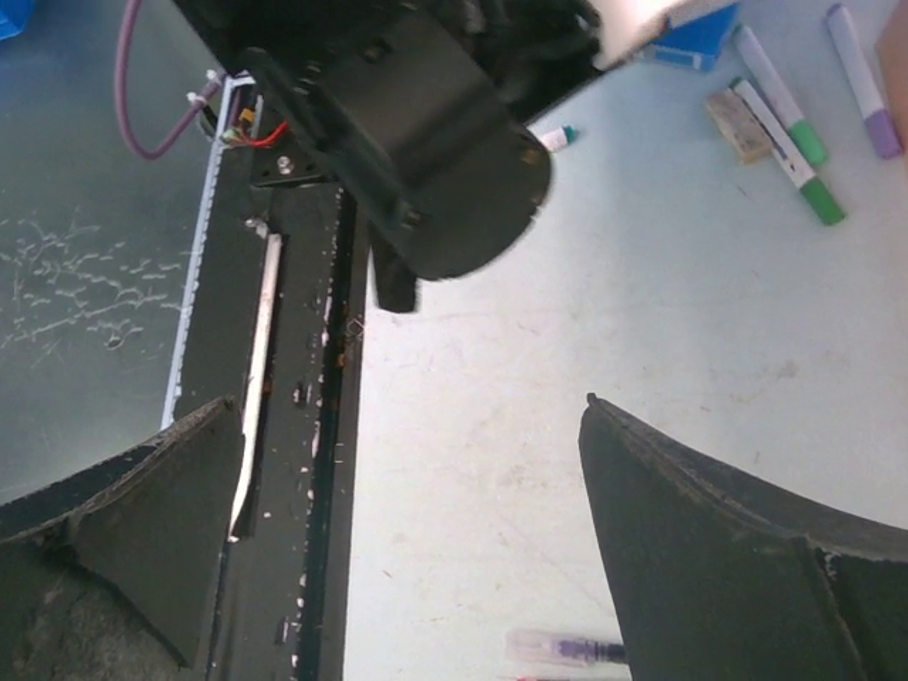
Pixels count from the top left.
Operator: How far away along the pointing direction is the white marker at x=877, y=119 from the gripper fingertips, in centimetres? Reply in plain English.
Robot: Approx. 26.6 centimetres.
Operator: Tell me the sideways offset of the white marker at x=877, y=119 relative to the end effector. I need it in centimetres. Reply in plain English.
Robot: That's 29.3 centimetres right.
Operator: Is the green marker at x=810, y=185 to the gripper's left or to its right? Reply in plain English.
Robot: right
